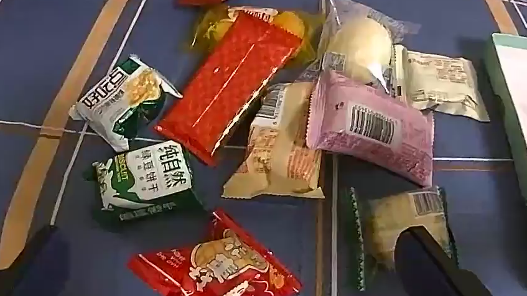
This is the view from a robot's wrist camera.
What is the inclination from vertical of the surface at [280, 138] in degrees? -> 73 degrees
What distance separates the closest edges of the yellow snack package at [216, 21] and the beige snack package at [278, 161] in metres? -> 0.042 m
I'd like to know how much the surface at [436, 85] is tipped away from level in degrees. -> 6 degrees
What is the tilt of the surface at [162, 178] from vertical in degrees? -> 87 degrees
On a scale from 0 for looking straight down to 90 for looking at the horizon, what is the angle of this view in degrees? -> 31 degrees
